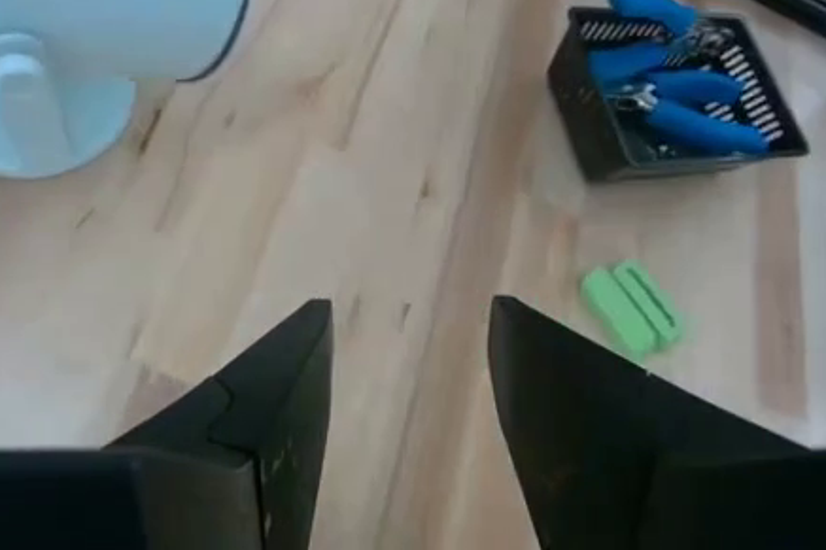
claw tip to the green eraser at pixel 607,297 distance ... 29 cm
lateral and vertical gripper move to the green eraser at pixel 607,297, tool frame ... 13 cm right; 11 cm down
